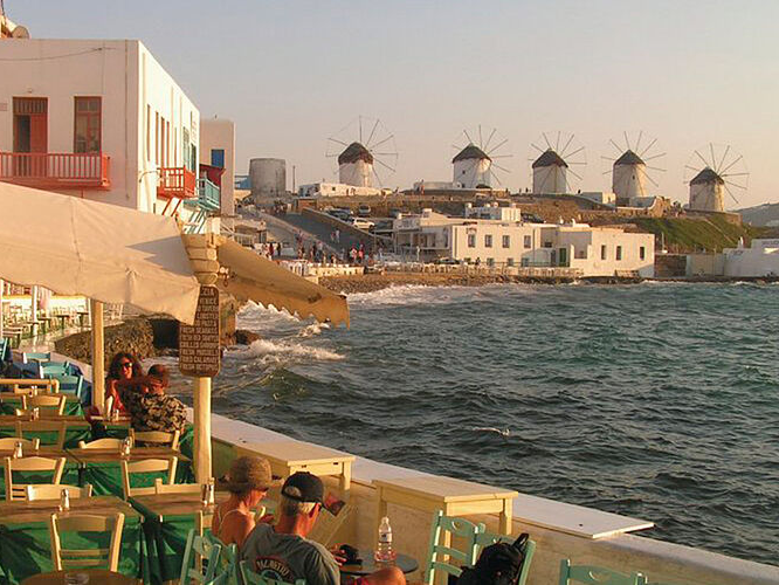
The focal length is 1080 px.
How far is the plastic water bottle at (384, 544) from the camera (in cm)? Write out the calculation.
Endpoints: (384, 515), (384, 566)
Real span ≈ 24.0 cm
Span in the image = 566 − 515 = 51 px
Distance from the camera = focal length × real span ÷ span in the image = 1080 × 24.0 ÷ 51 = 508.2 cm
